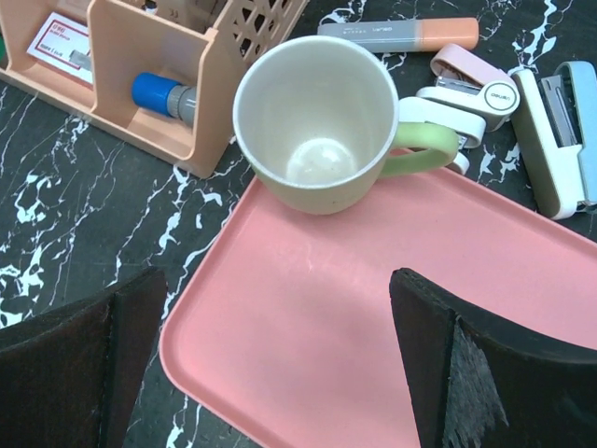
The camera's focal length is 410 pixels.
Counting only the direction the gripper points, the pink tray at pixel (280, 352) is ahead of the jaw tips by 31 mm.
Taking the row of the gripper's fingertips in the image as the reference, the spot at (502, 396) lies below it.
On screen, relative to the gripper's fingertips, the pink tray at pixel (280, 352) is lower.
